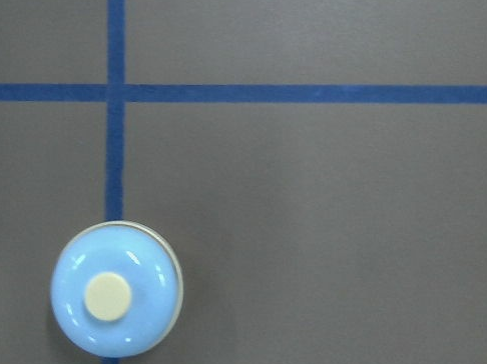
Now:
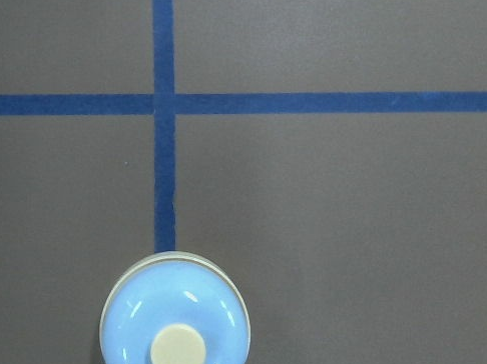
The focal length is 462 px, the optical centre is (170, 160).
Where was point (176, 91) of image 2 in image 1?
[126, 82]
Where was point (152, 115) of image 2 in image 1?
[105, 102]
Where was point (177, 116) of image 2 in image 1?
[126, 103]
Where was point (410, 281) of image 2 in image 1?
[329, 251]
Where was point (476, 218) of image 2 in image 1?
[390, 196]
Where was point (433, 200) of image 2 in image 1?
[351, 180]
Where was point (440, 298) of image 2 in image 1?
[356, 267]
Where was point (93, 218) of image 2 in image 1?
[51, 191]
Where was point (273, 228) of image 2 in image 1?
[207, 202]
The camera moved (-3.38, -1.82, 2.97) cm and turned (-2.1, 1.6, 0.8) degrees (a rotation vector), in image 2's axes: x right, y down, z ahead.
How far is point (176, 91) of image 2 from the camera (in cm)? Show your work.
In image 1: (126, 82)
Lens distortion: small
Corrected for the turn = (126, 82) rotated by (2.1, -1.6, -0.8) degrees = (111, 65)
Shift in x = 111 - 176 = -65 px
Pixels from centre = 111 - 170 = -59 px
Depth = (focal length * move right - pixels from centre * move ahead) / shift = (462 * (-3.38) - (-59) * 2.97) / (-65) = (-1561.56 - (-175.23)) / (-65) = -1386.33 / (-65) = 21.3 cm
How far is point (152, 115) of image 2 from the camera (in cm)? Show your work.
In image 1: (105, 102)
Lens distortion: small
Corrected for the turn = (105, 102) rotated by (2.1, -1.6, -0.8) degrees = (90, 85)
Shift in x = 90 - 152 = -62 px
Pixels from centre = 90 - 170 = -80 px
Depth = (focal length * move right - pixels from centre * move ahead) / shift = (462 * (-3.38) - (-80) * 2.97) / (-62) = (-1561.56 - (-237.6)) / (-62) = -1323.96 / (-62) = 21.4 cm
